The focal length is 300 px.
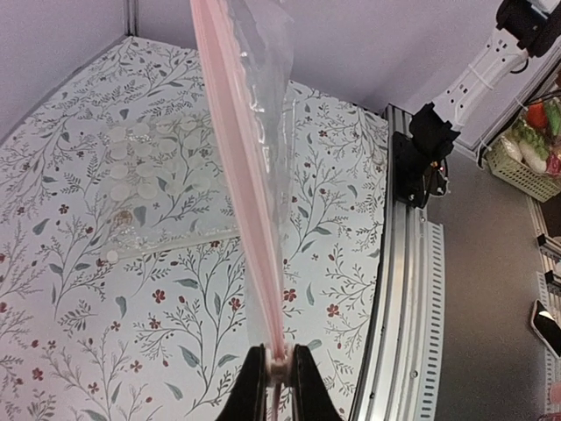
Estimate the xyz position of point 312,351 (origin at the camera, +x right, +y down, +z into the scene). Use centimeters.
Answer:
(4.5, 18.3, 34.7)

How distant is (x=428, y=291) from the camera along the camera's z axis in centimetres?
42.9

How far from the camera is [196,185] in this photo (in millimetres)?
442

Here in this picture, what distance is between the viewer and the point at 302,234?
43.7 centimetres

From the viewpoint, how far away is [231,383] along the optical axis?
1.000 feet

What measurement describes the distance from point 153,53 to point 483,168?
35.16 inches

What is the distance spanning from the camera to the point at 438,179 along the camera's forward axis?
1.907ft

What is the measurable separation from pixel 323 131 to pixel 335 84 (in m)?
0.21

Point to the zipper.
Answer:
[241,175]

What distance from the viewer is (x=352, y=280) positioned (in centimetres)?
41.4

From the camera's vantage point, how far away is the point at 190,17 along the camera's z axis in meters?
0.64

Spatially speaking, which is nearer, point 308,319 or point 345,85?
point 308,319

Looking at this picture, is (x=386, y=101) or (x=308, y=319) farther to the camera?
(x=386, y=101)

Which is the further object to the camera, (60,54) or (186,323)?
(60,54)

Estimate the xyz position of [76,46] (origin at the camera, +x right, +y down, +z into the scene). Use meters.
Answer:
(-0.465, -0.370, 0.516)

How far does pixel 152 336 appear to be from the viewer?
31.2 cm

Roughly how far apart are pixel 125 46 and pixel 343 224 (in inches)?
26.17

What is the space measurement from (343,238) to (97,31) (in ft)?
2.42
